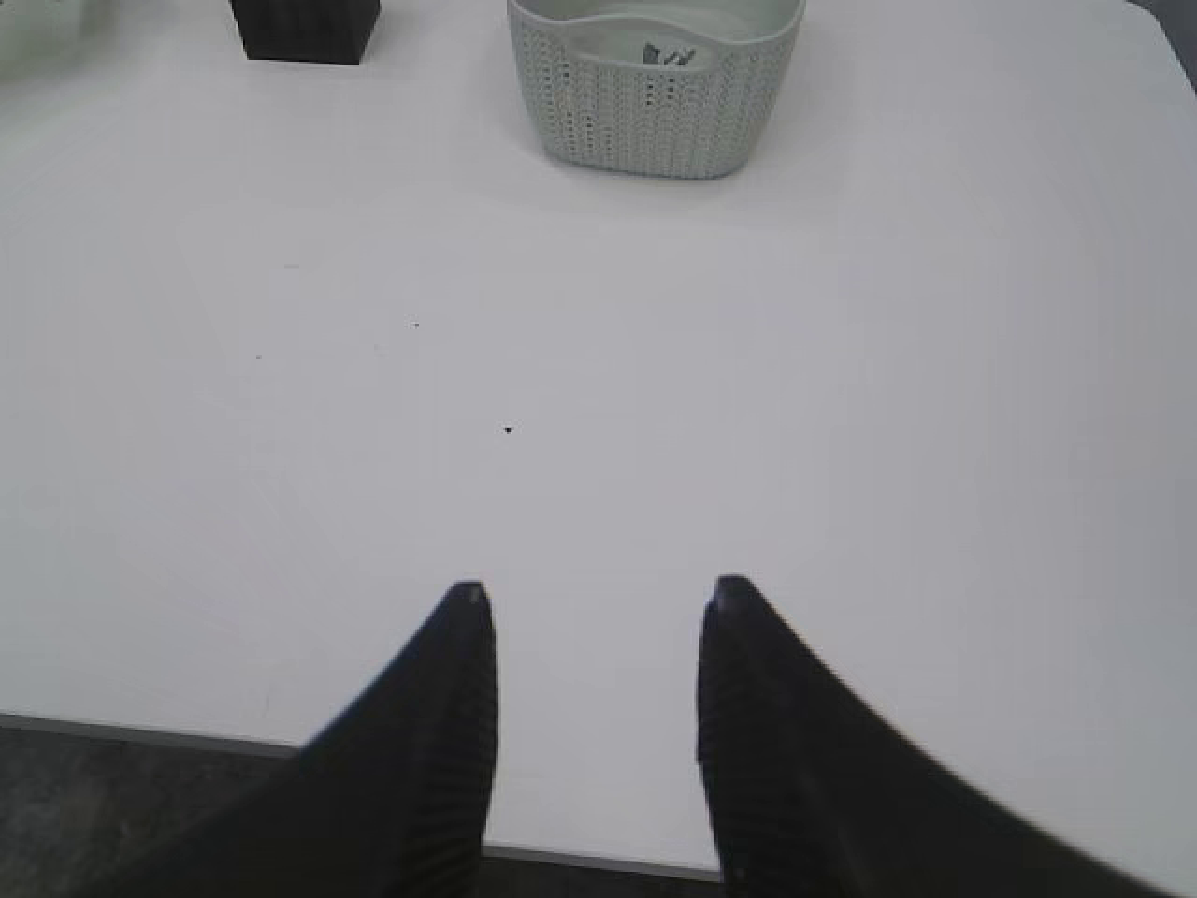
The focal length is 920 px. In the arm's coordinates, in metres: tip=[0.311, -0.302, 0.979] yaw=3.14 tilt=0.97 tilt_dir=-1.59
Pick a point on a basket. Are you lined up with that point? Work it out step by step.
Basket: pixel (653, 105)
Spot straight below the gripper: (568, 832)
Error right in the image ≈ 0.044 m
Error up in the image ≈ 0.336 m
Image right, in the arm's axes = (cos(yaw), sin(yaw)) = (cos(3.14), sin(3.14)) = (-1.000, 0.002)
Image up, in the arm's axes = (-sin(yaw), cos(yaw)) = (-0.002, -1.000)
Move = error right × image right + error up × image up = 0.044 × (-1.000, 0.002) + 0.336 × (-0.002, -1.000) = (-0.045, -0.336) m
Goal = tip + move = (0.311, -0.302) + (-0.045, -0.336) = (0.266, -0.638) m
Distance to move = √((-0.045)² + (-0.336)²) = 0.339 m
Lined up (within 0.02 m)? 0.339 ≥ 0.02, so no
